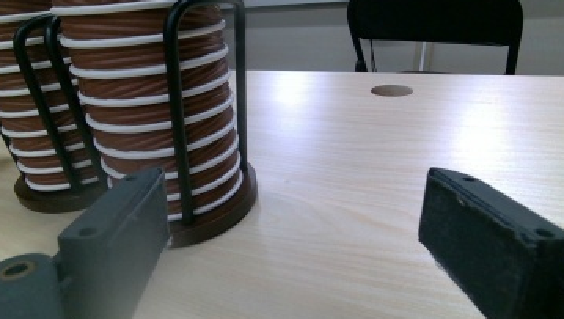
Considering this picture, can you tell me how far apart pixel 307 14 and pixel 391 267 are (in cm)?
152.7

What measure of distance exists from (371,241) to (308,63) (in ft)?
4.989

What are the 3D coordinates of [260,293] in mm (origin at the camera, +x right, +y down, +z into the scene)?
(-11, 66, 166)

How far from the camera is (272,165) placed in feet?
0.923

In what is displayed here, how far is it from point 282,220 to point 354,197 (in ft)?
0.177

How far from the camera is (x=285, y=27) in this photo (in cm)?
160.6

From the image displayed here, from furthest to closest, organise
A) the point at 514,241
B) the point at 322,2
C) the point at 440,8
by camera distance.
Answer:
the point at 322,2
the point at 440,8
the point at 514,241

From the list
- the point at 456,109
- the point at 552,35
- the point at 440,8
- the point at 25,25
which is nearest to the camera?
the point at 25,25

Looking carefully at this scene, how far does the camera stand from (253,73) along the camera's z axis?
562 millimetres

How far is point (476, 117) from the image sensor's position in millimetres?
345

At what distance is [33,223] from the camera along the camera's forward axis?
0.744 feet

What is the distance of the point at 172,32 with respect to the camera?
0.149 m

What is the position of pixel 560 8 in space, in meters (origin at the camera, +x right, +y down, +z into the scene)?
(0.935, -0.508, 1.210)

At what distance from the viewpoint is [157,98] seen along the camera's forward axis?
6.46 inches

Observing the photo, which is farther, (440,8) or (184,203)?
(440,8)

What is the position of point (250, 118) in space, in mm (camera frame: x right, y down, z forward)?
(-35, -45, 379)

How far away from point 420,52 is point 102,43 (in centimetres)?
151.3

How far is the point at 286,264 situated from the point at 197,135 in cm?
8.5

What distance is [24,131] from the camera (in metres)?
0.216

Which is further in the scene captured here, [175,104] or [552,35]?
[552,35]

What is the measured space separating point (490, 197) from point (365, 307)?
9.6 centimetres

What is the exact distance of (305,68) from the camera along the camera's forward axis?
164.8cm

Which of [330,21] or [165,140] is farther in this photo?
[330,21]
